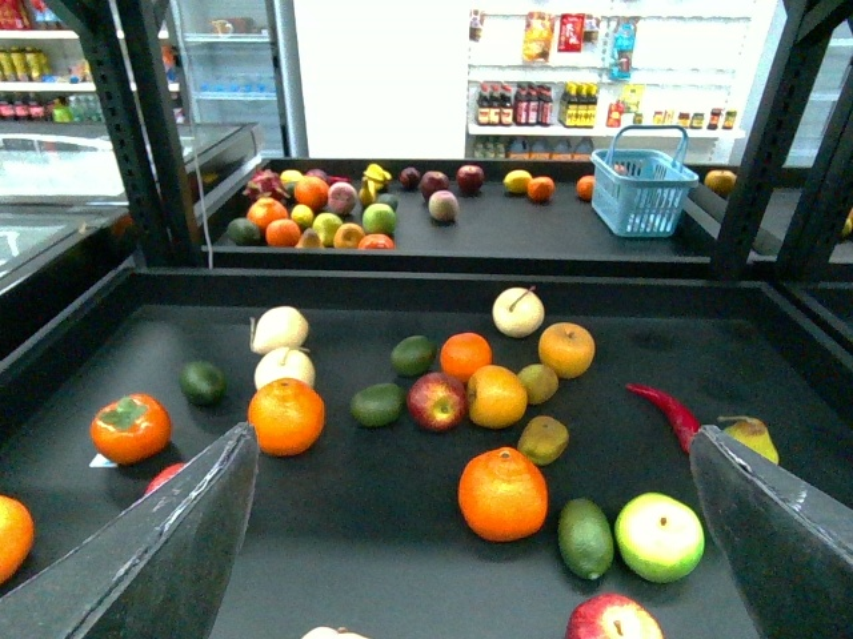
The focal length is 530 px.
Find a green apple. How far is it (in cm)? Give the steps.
Pixel: (659, 531)
Opposite edges: (630, 566), (689, 507)
Size in pixels = √((689 − 630)² + (566 − 507)²) = 83 px
Actual size ≈ 8.7 cm
Distance from the camera = focal length × actual size / size in pixels = 530 × 8.7 / 83 = 55.6 cm
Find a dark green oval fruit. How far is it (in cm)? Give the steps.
Pixel: (377, 405)
Opposite edges: (351, 405), (404, 405)
Size in pixels = 404 − 351 = 53 px
Actual size ≈ 7.2 cm
Distance from the camera = focal length × actual size / size in pixels = 530 × 7.2 / 53 = 72.0 cm
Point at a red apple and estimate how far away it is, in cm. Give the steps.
Pixel: (436, 400)
Opposite edges: (417, 380), (459, 423)
Size in pixels = √((459 − 417)² + (423 − 380)²) = 60 px
Actual size ≈ 7.9 cm
Distance from the camera = focal length × actual size / size in pixels = 530 × 7.9 / 60 = 69.8 cm
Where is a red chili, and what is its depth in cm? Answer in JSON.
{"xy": [685, 425], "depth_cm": 68.9}
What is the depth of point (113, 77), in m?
0.827
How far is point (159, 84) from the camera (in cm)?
87.8
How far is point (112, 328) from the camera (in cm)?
94.2
